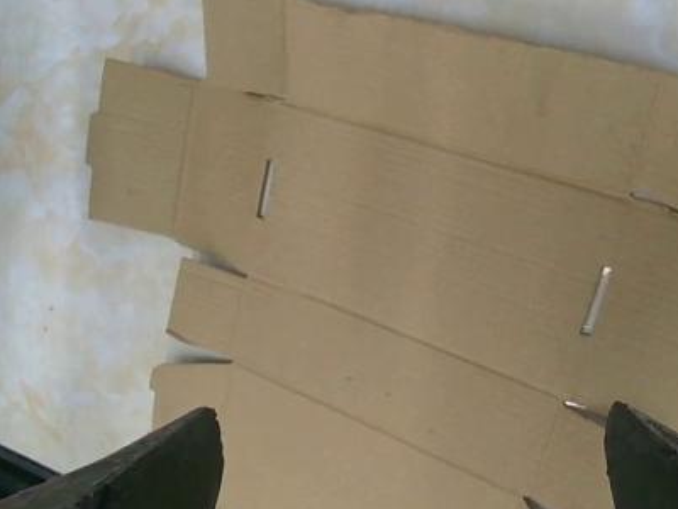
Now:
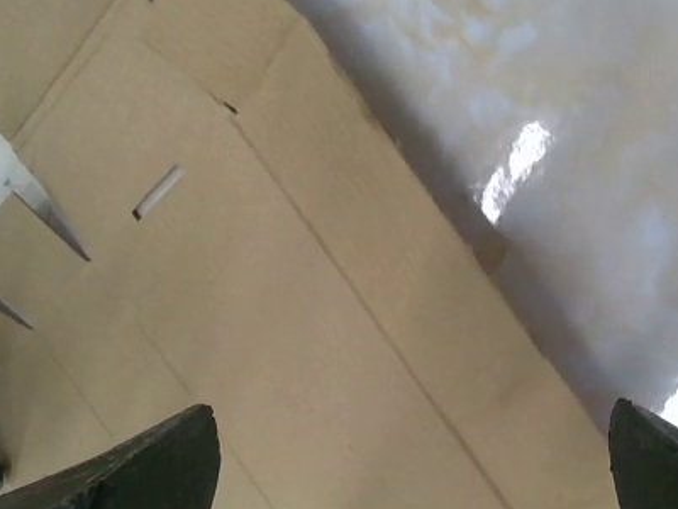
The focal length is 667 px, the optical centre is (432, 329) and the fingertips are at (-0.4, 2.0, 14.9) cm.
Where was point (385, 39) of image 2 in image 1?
out of view
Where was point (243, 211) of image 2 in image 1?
[319, 153]
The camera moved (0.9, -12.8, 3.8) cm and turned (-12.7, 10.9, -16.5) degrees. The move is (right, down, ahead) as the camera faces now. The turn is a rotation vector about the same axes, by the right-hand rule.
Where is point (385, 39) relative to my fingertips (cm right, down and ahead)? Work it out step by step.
In image 1: out of view, so can't triangulate
Depth ≈ 21.0 cm
Right of the camera = (x - centre x) · depth / focal length = (385 - 432) · 21.0 / 667 = -1.5 cm
Down from the camera = (y - centre y) · depth / focal length = (39 - 329) · 21.0 / 667 = -9.1 cm
Offset = (right, down, depth) - fingertips = (-1.5, -9.1, 21.0) - (-0.4, 2.0, 14.9) = (-1.1, -11.1, 6.1) cm
Would closing now pinch that exact spot? no
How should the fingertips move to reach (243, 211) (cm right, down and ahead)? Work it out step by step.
In image 1: (319, 153)
Lens distortion: small
Corrected for the turn = (319, 153) rotated by (12.7, -10.9, 16.5) degrees = (253, -79)
Disparity in y = -79 - 211 = -290 px
Pixels from centre = -79 - 329 = -408 px
Depth = (focal length · move down - pixels from centre · move ahead) / disparity = (667 · (-12.8) - (-408) · 3.8) / (-290) = (-8537.6 - (-1550.4)) / (-290) = -6987.2 / (-290) = 24.1 cm
Right of the camera = (x - centre x) · depth / focal length = (243 - 432) · 24.1 / 667 = -6.8 cm
Down from the camera = (y - centre y) · depth / focal length = (211 - 329) · 24.1 / 667 = -4.3 cm
Offset = (right, down, depth) - fingertips = (-6.8, -4.3, 24.1) - (-0.4, 2.0, 14.9) = (-6.4, -6.3, 9.2) cm
Would closing now pinch that exact spot? no
